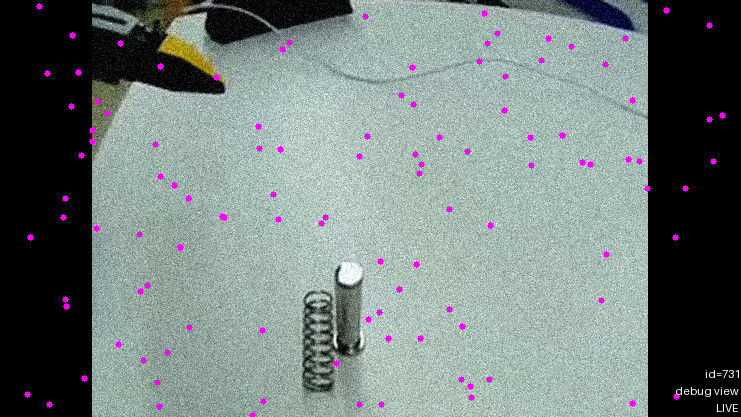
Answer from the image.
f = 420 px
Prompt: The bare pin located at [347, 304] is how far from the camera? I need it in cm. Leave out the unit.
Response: 17.7

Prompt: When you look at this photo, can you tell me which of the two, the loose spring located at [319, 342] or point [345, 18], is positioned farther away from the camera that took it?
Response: point [345, 18]

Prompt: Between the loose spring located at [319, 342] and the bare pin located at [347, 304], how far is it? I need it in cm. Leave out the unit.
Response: 4.1

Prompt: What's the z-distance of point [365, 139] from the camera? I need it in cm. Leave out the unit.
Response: 34.6

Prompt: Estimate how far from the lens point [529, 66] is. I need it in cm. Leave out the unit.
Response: 50.6

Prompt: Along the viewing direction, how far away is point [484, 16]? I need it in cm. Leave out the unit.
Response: 67.6

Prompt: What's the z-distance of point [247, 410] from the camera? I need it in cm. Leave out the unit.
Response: 17.7

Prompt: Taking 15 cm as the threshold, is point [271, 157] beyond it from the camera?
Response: Yes.

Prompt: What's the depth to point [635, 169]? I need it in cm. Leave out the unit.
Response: 35.0

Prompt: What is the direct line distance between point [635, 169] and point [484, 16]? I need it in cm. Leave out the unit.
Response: 45.1

